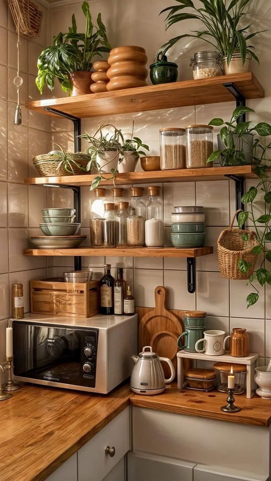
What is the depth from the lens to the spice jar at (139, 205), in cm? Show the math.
Edge pixels: (140, 186), (144, 220)
True size across the view ≈ 15.4 cm
Size in pixels = √((144 − 140)² + (220 − 186)²) = 34 px
Focal length ≈ 480 px
Distance = focal length × true size ÷ size in pixels = 480 × 15.4 ÷ 34 = 217.4 cm
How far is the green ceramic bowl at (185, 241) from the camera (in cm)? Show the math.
Edge pixels: (171, 240), (205, 240)
True size across the view ≈ 13.9 cm
Size in pixels = 205 − 171 = 34 px
Distance = focal length × true size ÷ size in pixels = 480 × 13.9 ÷ 34 = 196.2 cm
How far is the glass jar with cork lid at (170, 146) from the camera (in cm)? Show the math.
Edge pixels: (172, 127), (172, 169)
True size across the view ≈ 17.3 cm
Size in pixels = 169 − 127 = 42 px
Distance = focal length × true size ÷ size in pixels = 480 × 17.3 ÷ 42 = 197.7 cm
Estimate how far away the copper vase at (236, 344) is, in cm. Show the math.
Edge pixels: (236, 327), (236, 357)
True size across the view ≈ 12.1 cm
Size in pixels = 357 − 327 = 30 px
Distance = focal length × true size ÷ size in pixels = 480 × 12.1 ÷ 30 = 193.6 cm
